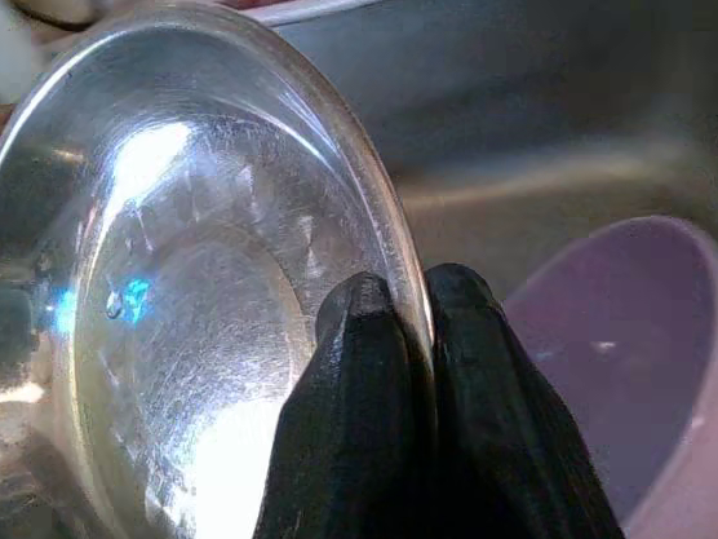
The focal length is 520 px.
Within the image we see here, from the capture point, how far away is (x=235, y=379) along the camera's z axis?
0.129 m

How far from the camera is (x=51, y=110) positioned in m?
0.140

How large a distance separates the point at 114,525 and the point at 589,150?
0.876ft

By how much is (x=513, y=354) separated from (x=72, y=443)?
0.154 m

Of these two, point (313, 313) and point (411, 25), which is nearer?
point (313, 313)

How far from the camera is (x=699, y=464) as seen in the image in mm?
114

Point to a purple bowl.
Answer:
(647, 363)

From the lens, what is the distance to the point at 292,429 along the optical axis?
0.064 m

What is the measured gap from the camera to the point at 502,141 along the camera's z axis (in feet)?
0.929

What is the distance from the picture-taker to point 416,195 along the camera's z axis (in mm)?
323

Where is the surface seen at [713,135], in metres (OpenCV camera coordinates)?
(0.163, -0.062, 0.235)

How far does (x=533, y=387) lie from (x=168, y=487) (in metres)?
0.115

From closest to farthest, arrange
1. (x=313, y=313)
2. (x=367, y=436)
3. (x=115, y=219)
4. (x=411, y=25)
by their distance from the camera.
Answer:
(x=367, y=436) < (x=313, y=313) < (x=115, y=219) < (x=411, y=25)

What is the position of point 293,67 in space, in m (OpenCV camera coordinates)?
(-0.011, -0.034, 0.087)

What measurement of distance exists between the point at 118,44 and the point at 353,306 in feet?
0.293

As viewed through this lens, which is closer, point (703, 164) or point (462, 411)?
point (462, 411)

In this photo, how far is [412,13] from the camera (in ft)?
0.758

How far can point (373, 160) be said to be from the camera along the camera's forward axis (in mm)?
80
